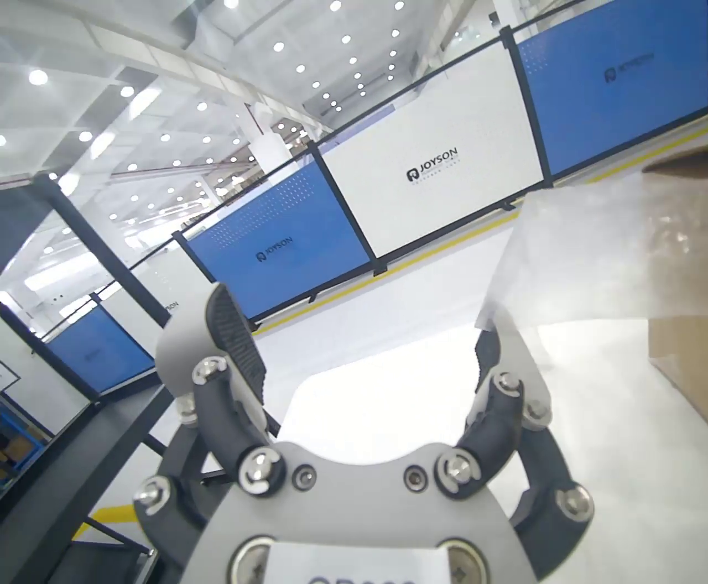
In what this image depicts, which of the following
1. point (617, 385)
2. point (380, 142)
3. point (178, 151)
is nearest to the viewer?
point (617, 385)

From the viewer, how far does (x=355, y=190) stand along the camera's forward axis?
83.11 inches

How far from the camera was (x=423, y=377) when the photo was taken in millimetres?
316

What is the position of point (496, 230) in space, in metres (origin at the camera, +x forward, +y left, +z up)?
(2.014, -1.037, 0.473)

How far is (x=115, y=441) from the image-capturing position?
325 millimetres

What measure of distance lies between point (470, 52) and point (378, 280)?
5.751 ft

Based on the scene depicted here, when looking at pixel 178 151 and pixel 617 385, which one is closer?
pixel 617 385

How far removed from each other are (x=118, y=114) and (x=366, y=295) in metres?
5.111

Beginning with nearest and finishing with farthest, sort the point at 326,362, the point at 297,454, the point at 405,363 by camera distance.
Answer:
the point at 297,454 < the point at 405,363 < the point at 326,362

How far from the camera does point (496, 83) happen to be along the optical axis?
1776 mm

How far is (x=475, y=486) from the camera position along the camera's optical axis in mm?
60

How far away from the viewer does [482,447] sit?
6.8 centimetres

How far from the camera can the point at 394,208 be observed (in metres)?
2.183

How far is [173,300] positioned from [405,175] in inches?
95.61

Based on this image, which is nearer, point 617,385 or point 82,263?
point 617,385

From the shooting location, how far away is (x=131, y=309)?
223.3cm

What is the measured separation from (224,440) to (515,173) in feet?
8.327

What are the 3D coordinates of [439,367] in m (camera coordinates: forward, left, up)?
(0.318, -0.095, -0.090)

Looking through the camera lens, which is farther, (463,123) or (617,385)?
(463,123)

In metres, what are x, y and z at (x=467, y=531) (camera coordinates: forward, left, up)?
(0.054, -0.023, -0.052)

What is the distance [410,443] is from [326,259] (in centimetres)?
219.9

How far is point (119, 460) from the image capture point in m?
0.310

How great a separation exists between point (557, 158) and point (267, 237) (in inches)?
95.54
